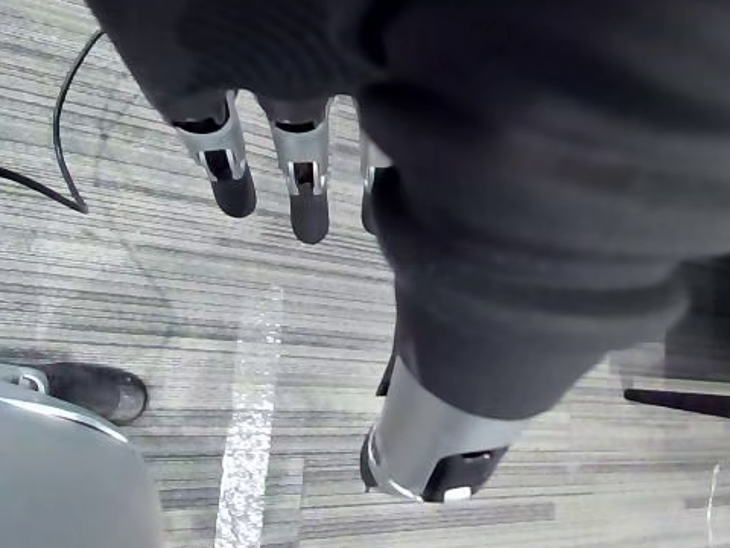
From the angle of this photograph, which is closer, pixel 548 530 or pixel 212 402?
pixel 212 402

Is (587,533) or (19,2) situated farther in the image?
(587,533)

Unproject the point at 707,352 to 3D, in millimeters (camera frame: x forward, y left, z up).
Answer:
(945, -707, -163)

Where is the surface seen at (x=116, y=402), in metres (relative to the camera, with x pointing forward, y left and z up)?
(0.507, 0.278, -0.144)

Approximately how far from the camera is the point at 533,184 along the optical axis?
6.1 centimetres

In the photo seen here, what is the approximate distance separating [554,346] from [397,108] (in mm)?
45

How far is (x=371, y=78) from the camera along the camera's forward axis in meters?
0.07

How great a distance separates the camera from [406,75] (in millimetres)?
63

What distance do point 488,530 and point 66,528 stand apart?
2.394ft

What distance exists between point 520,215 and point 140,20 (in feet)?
0.23

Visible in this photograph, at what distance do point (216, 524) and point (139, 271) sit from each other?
322 millimetres

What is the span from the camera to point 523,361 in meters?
0.08

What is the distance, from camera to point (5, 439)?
0.12 meters

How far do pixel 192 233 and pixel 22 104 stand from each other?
0.22 m

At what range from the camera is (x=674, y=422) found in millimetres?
894

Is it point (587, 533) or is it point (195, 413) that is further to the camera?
point (587, 533)

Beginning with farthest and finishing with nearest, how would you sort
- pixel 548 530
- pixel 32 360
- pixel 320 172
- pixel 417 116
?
pixel 548 530
pixel 32 360
pixel 320 172
pixel 417 116

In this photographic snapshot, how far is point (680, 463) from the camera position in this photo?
0.90 meters

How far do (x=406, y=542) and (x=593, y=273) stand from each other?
70.0 cm

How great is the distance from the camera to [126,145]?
0.54m

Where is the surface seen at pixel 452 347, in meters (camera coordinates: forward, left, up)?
(0.080, -0.015, -0.013)

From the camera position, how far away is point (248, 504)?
57.1cm

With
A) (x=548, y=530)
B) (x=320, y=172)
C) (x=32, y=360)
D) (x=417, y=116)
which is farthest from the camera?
(x=548, y=530)
